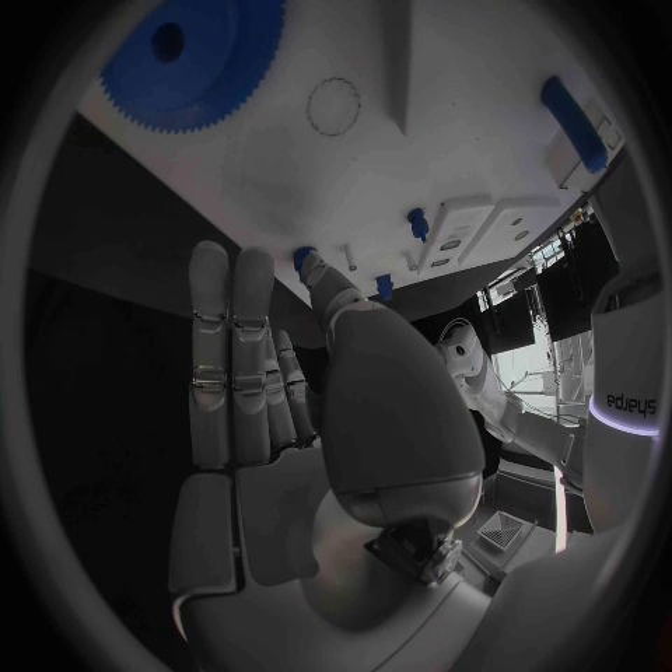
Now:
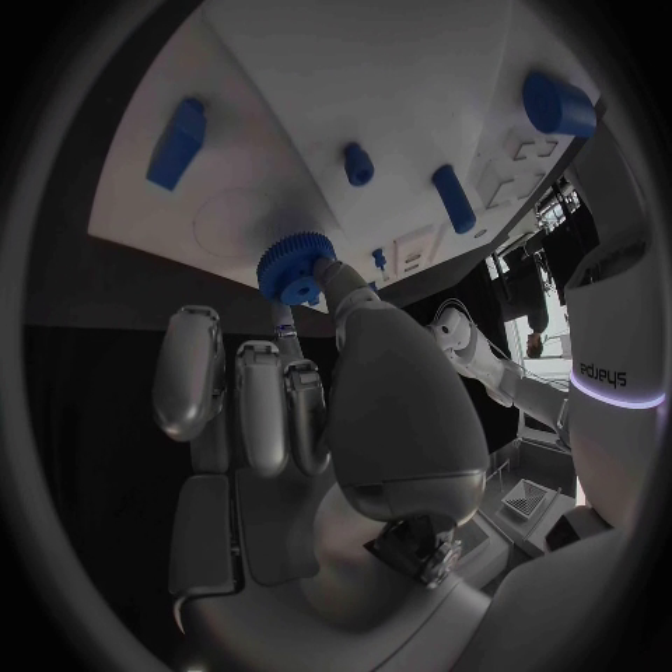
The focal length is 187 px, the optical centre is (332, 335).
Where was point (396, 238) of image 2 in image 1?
[445, 201]
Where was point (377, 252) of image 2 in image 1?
[417, 214]
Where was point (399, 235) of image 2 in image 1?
[450, 197]
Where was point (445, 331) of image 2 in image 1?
[460, 352]
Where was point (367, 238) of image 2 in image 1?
[415, 176]
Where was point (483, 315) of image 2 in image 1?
hidden
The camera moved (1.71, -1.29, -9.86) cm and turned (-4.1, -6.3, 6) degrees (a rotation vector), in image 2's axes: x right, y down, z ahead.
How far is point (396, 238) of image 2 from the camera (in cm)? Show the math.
In image 1: (445, 201)
Lens distortion: too large to triangulate
Depth by eye ≈ 20.1 cm
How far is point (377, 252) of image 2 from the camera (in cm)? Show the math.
In image 1: (417, 214)
Lens distortion: too large to triangulate
Depth by eye ≈ 21.2 cm
